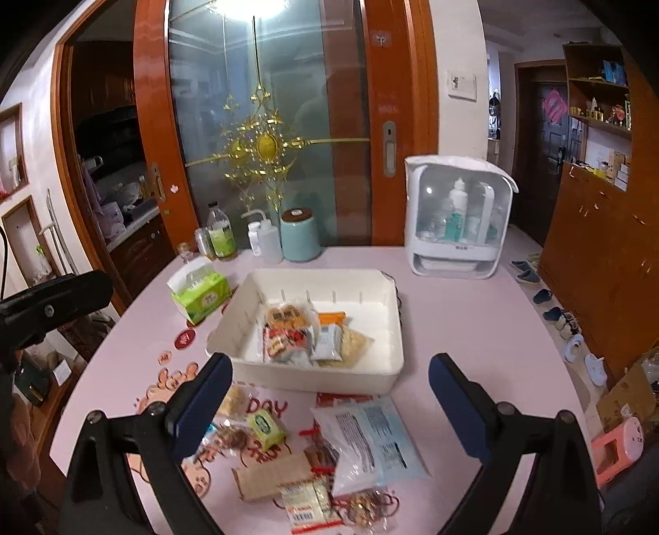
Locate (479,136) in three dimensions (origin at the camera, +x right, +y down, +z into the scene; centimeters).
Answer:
(42.4, -41.9, 53.2)

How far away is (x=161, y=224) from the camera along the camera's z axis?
1.54 metres

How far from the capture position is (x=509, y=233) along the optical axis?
2393 millimetres

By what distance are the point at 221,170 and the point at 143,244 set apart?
3.744 ft

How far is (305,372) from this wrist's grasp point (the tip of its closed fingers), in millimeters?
241

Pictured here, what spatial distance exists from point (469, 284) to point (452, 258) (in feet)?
0.32

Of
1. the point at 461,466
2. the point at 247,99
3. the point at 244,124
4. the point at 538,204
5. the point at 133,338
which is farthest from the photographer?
the point at 538,204

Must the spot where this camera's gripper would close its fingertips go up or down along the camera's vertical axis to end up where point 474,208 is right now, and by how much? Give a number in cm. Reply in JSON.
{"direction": "up", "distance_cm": 21.7}

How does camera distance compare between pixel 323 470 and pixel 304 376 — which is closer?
pixel 323 470

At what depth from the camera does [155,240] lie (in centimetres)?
148.9

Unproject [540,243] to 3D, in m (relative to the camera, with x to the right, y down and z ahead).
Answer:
(2.413, -0.455, 2.117)

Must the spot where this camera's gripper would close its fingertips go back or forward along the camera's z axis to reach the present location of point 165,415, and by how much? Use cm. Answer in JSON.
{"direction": "back", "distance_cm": 6.7}

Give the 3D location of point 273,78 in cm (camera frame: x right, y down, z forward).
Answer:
(-16.0, -57.4, 52.0)

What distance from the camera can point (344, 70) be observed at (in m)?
0.50

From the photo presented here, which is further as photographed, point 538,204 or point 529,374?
point 538,204

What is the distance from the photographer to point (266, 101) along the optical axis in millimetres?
563

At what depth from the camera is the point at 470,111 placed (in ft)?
1.62

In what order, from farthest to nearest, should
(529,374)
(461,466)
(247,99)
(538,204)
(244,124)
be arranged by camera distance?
(538,204), (244,124), (247,99), (529,374), (461,466)

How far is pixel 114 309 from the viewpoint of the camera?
1135 mm

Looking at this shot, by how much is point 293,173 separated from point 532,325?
2.529ft

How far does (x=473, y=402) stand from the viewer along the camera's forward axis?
0.07m

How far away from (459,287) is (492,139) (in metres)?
2.97

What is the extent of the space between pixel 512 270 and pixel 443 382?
7.675ft

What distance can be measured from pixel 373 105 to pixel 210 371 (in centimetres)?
70.6

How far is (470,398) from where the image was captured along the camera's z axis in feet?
0.24

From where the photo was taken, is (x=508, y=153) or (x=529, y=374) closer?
(x=529, y=374)

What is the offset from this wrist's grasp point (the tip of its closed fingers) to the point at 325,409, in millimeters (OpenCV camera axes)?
(-7, 145, 200)
